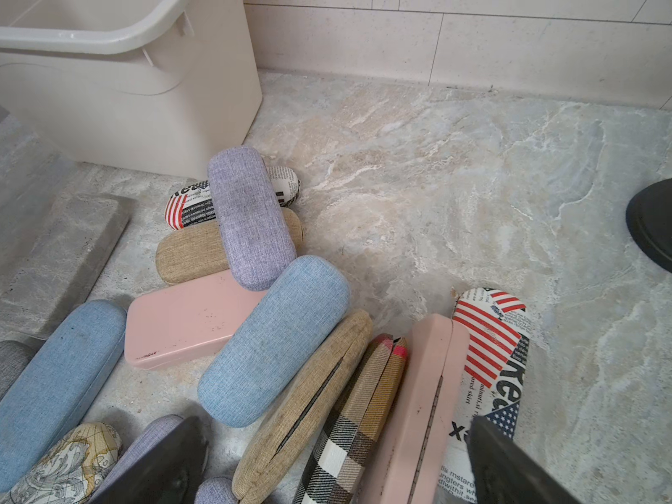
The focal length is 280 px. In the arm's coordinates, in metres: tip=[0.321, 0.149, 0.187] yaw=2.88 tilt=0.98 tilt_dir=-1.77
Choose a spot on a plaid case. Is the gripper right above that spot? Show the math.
Plaid case: pixel (356, 418)
Spot straight below the gripper: (349, 433)
Error right in the image ≈ 0.005 m
Error up in the image ≈ 0.009 m
Image right, in the arm's axes = (cos(yaw), sin(yaw)) = (cos(2.88), sin(2.88)) = (-0.966, 0.259)
Image up, in the arm's axes = (-sin(yaw), cos(yaw)) = (-0.259, -0.966)
Move = error right × image right + error up × image up = 0.005 × (-0.966, 0.259) + 0.009 × (-0.259, -0.966) = (-0.007, -0.007) m
New position = tip + move = (0.321, 0.149) + (-0.007, -0.007) = (0.314, 0.142) m
Length of the move = √((-0.007)² + (-0.007)²) = 0.010 m
Lined up (within 0.02 m)? 0.010 < 0.02, so yes
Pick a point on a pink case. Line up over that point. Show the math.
Pink case: pixel (182, 321)
Spot straight below the gripper: (349, 433)
Error right in the image ≈ -0.161 m
Error up in the image ≈ 0.090 m
Image right, in the arm's axes = (cos(yaw), sin(yaw)) = (cos(2.88), sin(2.88)) = (-0.966, 0.259)
Image up, in the arm's axes = (-sin(yaw), cos(yaw)) = (-0.259, -0.966)
Move = error right × image right + error up × image up = -0.161 × (-0.966, 0.259) + 0.090 × (-0.259, -0.966) = (0.132, -0.129) m
New position = tip + move = (0.321, 0.149) + (0.132, -0.129) = (0.453, 0.020) m
Length of the move = √(0.132² + (-0.129)²) = 0.185 m
Lined up already (within 0.02 m)? 0.185 ≥ 0.02, so no
